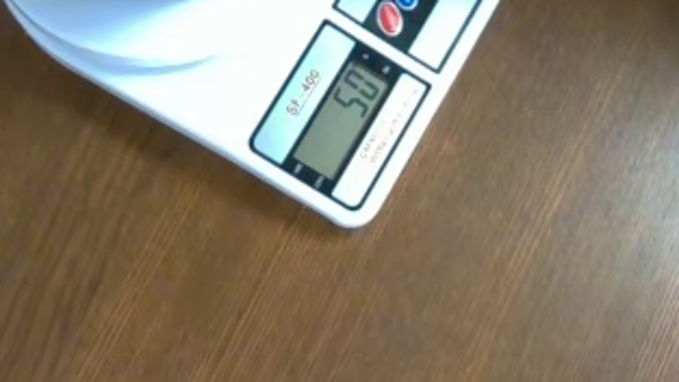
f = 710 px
Query: What's the distance between the spot at (584, 168) and the spot at (480, 209)? Report lengths in mm.
Result: roughly 54 mm
Query: What's the distance between the spot at (68, 298) and the spot at (220, 9)? Report lengths in mm.
Result: roughly 140 mm
Query: What's the distance between the spot at (231, 202) and the spot at (326, 59)? Report lengths in mm.
Result: roughly 76 mm
Query: What distance separates the spot at (326, 59) from the camera? Report lengths in mm.
Result: roughly 315 mm
